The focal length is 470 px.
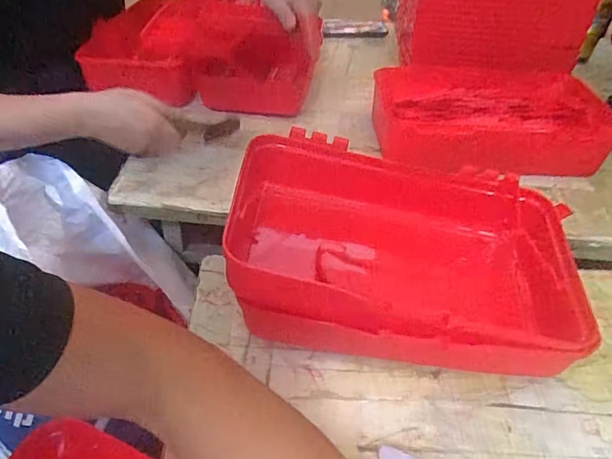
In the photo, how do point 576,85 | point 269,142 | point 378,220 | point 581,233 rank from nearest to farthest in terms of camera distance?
point 269,142, point 378,220, point 581,233, point 576,85

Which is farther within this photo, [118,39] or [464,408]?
[118,39]

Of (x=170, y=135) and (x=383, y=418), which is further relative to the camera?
(x=170, y=135)

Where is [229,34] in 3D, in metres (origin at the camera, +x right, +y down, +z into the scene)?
(-0.131, -0.332, 0.792)

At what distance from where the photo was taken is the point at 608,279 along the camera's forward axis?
0.624 metres

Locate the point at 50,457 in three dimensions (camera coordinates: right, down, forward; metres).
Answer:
(-0.192, 0.172, 0.343)

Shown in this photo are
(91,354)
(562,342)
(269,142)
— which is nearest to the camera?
(91,354)

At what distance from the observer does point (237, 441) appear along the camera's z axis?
0.916 feet

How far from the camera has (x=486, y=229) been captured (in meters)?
0.583

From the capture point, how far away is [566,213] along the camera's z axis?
68.3cm

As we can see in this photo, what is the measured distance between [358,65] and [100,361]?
0.975 m

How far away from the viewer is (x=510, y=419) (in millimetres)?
471

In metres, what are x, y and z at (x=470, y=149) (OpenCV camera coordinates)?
(0.240, -0.117, 0.704)

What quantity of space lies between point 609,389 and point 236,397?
0.418 metres

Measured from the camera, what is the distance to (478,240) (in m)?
0.592

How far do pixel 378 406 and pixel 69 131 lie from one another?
1.895 ft

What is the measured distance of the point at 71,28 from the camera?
819mm

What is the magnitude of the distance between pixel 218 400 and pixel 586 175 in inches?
27.41

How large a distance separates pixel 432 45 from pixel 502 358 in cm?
78.6

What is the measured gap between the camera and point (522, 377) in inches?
19.75

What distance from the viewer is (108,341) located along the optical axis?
0.910ft

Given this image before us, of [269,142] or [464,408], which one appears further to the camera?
[269,142]

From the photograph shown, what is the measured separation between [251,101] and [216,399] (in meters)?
0.639
